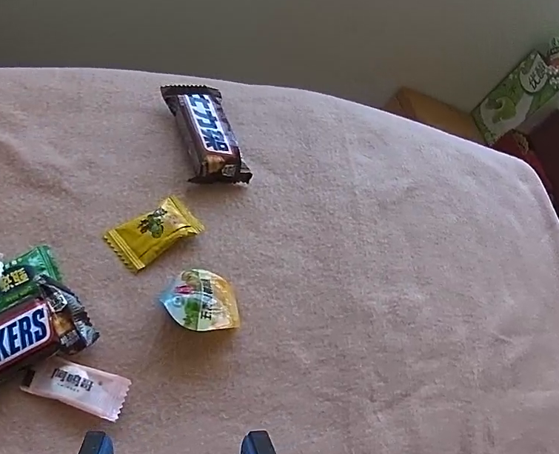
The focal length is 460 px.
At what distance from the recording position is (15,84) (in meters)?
0.26

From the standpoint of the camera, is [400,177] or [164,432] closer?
[164,432]

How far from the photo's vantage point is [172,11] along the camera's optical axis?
2.217 feet

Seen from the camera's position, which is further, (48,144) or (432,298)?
(432,298)

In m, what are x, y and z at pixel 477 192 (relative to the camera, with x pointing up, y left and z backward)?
(0.038, -0.181, -0.388)

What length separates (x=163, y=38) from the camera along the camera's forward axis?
0.72 metres

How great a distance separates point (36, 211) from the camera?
0.22m

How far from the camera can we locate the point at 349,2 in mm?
724

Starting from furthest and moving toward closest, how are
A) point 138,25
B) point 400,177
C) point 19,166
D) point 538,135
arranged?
point 538,135, point 138,25, point 400,177, point 19,166

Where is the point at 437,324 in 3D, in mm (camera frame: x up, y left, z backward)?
(-60, -108, -291)

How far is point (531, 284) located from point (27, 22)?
0.76m

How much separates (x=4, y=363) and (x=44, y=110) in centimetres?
16.8

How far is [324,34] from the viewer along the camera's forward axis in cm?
78.1

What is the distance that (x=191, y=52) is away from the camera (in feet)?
2.51

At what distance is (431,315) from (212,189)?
164mm

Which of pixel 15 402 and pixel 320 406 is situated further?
pixel 320 406

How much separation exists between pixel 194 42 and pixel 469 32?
20.92 inches

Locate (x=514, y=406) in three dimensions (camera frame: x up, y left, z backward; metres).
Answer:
(-0.118, -0.181, -0.288)

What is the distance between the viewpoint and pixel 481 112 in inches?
39.19

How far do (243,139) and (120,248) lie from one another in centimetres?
11.9

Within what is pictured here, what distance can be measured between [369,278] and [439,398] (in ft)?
0.29

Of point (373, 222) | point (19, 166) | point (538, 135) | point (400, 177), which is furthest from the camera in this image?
point (538, 135)

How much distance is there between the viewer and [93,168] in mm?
249
